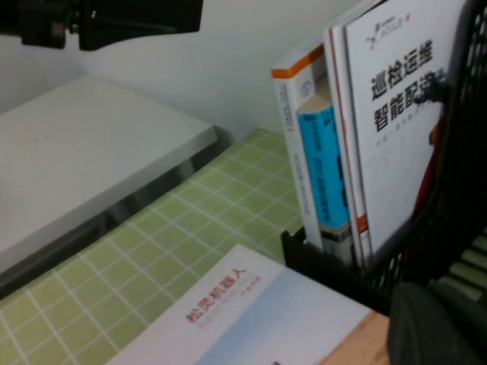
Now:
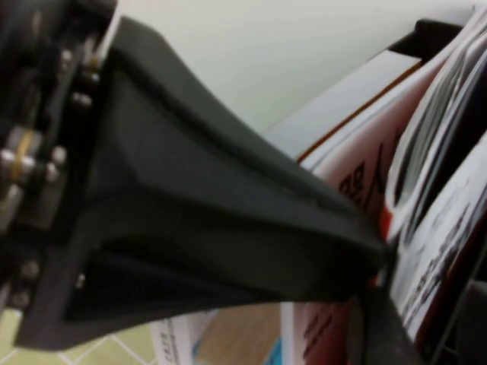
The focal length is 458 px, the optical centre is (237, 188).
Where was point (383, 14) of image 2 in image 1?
out of view
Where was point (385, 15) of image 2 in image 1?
out of view
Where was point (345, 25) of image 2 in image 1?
out of view
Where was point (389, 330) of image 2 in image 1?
on the gripper
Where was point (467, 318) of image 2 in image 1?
on the gripper
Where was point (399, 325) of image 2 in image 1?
on the gripper
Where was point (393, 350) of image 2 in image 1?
on the gripper
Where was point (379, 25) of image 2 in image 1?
out of view
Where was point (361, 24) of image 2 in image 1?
out of view
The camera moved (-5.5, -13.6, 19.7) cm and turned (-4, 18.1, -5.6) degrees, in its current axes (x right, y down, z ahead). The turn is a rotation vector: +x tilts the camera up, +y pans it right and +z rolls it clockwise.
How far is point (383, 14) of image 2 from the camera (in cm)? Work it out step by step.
Same point in image 1: out of view, so can't triangulate
Depth ≈ 34.3 cm
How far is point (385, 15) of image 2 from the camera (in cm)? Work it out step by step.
Same point in image 1: out of view, so can't triangulate
Depth ≈ 34.3 cm
